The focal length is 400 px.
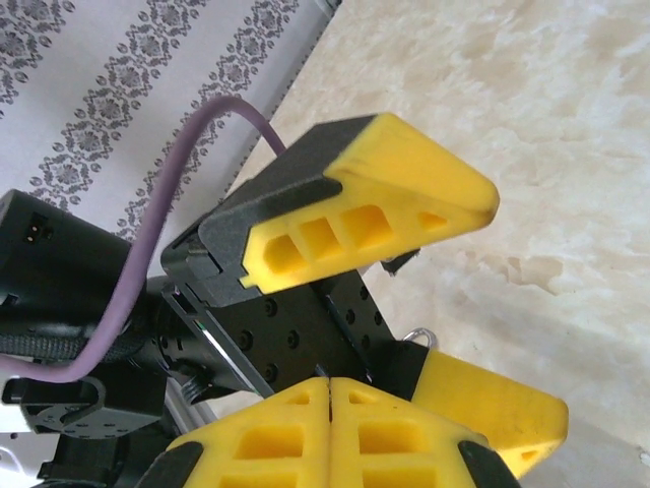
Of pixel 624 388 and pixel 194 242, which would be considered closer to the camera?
pixel 194 242

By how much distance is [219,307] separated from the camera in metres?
0.121

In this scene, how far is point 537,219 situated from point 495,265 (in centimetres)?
4.8

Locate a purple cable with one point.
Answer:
[156, 211]

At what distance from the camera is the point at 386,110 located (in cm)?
49.3

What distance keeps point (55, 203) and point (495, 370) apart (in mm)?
644

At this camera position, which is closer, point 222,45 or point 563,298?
point 563,298

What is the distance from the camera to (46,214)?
15.6 cm

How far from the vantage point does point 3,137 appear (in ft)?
1.803

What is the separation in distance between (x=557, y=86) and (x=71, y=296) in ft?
1.296

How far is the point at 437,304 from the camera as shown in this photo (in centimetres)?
33.5

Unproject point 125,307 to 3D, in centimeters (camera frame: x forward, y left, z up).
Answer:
(14.0, 7.0, -2.1)

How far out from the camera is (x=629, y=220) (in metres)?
0.268

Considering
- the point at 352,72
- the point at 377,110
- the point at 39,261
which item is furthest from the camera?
the point at 352,72

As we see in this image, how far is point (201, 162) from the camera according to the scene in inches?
28.57

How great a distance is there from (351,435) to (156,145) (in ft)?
2.306

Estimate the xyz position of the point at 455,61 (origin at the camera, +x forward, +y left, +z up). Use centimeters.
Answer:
(45.0, -14.8, 21.2)

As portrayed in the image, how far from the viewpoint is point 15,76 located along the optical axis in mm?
541
